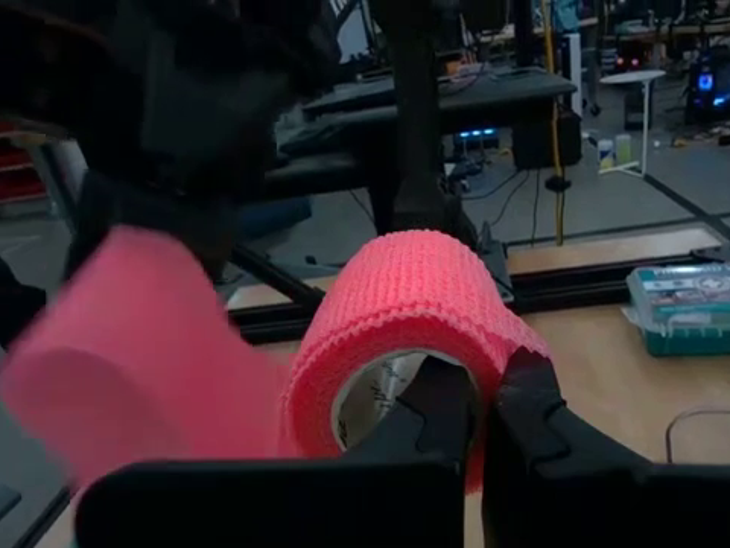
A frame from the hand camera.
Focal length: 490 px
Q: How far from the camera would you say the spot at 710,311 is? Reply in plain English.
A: The camera is separated from the spot at 710,311 by 446 millimetres.
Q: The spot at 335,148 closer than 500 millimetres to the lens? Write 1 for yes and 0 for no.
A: 0
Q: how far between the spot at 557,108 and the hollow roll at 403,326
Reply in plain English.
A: A string stretched from the spot at 557,108 to the hollow roll at 403,326 would measure 954 millimetres.
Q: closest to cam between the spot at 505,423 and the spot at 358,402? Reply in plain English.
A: When the spot at 505,423 and the spot at 358,402 are compared by distance to the camera, the closer is the spot at 505,423.
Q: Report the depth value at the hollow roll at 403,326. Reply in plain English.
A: The camera's distance to the hollow roll at 403,326 comes out to 91 millimetres.
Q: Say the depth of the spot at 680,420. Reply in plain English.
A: The camera's distance to the spot at 680,420 comes out to 393 millimetres.
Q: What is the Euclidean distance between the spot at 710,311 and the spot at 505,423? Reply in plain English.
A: The Euclidean distance from the spot at 710,311 to the spot at 505,423 measures 495 millimetres.
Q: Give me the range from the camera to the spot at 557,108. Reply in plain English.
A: The spot at 557,108 appears at a camera distance of 910 millimetres.
